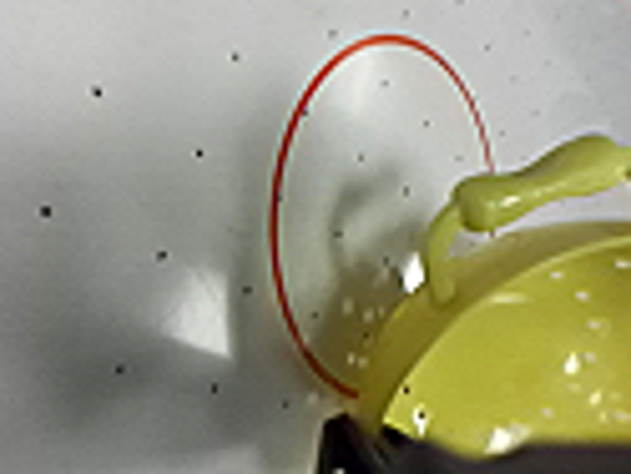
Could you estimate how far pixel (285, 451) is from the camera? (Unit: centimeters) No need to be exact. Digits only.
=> 13
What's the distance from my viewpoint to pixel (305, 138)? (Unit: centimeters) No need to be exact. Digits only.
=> 13
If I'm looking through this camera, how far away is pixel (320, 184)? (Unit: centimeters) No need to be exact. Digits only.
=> 14
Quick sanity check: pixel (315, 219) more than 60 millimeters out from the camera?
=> yes
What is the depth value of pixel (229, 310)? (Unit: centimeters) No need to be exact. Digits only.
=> 12
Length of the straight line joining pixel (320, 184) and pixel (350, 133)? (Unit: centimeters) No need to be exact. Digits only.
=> 2
